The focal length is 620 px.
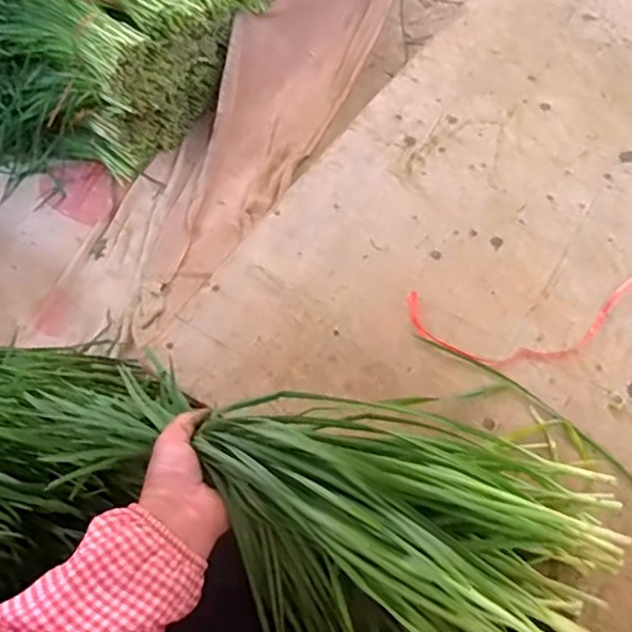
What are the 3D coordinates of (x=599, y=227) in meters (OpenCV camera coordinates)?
(0.311, -0.096, 0.679)

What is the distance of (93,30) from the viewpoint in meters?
1.110

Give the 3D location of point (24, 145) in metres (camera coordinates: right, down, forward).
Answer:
(-0.600, -0.350, 1.306)

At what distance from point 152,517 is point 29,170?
3.678ft

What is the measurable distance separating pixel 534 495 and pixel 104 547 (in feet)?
0.933

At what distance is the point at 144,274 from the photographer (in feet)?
3.778

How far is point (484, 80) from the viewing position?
2.740ft

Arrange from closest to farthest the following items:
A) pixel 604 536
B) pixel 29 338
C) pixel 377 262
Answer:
pixel 604 536, pixel 377 262, pixel 29 338

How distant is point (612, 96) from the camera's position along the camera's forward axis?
805mm

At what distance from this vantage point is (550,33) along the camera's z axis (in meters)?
0.879

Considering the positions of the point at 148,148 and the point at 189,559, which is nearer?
the point at 189,559

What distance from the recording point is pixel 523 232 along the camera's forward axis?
2.230ft

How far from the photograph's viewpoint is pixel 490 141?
2.507ft

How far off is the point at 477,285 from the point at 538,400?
0.138m

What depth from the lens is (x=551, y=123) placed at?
2.563ft

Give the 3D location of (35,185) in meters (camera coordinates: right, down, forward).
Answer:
(-0.576, -0.268, 1.305)

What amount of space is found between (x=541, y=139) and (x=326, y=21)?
2.921ft

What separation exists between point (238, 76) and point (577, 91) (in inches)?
29.72

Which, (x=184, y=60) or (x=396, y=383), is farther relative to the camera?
(x=184, y=60)

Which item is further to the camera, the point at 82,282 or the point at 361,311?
the point at 82,282

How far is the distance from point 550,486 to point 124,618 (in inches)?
11.58

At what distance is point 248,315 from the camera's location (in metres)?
0.633

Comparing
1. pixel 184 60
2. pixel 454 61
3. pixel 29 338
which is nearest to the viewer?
pixel 454 61
